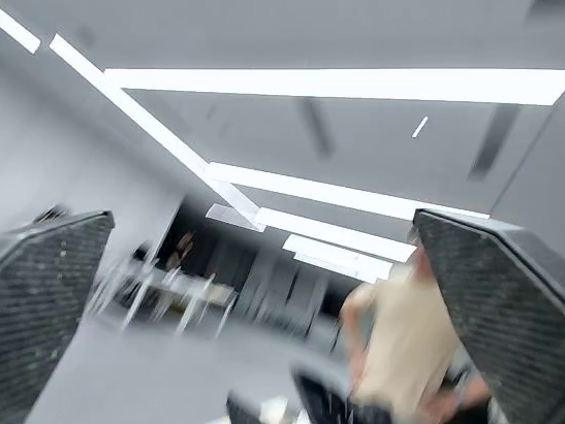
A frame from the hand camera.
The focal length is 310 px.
Q: Depth to the spot at pixel (430, 245), please.
A: About 8.8 cm
Q: Which of the spot at pixel (485, 305) and the spot at pixel (507, 28) is the camera farther from?
A: The spot at pixel (507, 28)
Q: If you measured straight from the spot at pixel (490, 24) to the spot at pixel (507, 28) with a ruler, what would you get?
A: About 8.3 cm
Q: I want to know how far the spot at pixel (16, 332) is from the camera.
A: About 5.5 cm
Q: Looking at this photo, what's the depth of the spot at pixel (472, 290)?
A: About 6.9 cm
